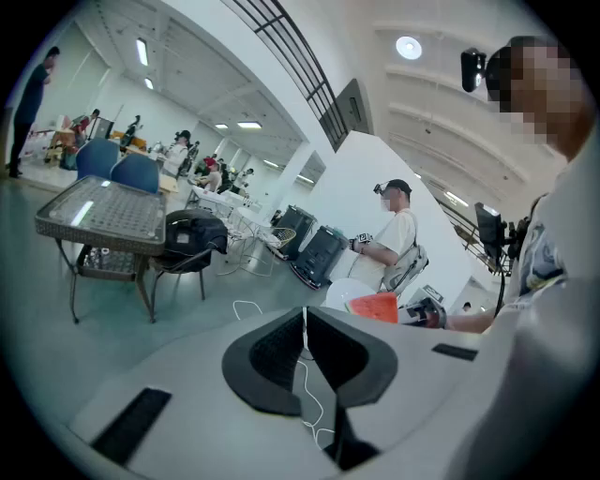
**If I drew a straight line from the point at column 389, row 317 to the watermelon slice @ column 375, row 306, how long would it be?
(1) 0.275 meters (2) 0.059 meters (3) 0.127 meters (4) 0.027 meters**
(4) 0.027 meters

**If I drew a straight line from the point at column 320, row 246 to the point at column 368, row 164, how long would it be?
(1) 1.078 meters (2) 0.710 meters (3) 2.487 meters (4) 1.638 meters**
(3) 2.487 meters

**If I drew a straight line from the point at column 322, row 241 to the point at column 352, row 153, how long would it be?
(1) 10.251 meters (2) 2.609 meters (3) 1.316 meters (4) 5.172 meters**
(2) 2.609 meters

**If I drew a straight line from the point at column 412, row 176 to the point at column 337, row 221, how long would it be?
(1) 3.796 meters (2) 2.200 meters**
(2) 2.200 meters

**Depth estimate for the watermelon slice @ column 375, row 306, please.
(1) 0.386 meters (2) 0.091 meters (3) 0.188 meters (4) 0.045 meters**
(3) 0.188 meters

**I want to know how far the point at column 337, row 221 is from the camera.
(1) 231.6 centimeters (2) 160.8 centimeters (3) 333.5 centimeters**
(3) 333.5 centimeters

